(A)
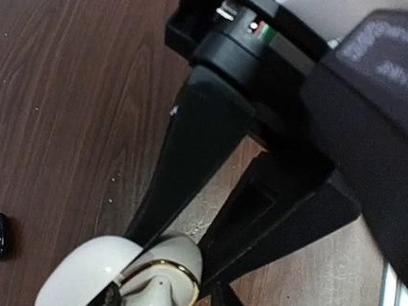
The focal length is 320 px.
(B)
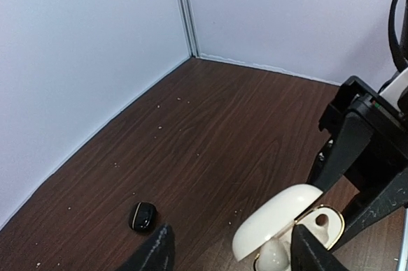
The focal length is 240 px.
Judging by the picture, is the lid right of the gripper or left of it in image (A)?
left
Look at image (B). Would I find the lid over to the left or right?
right
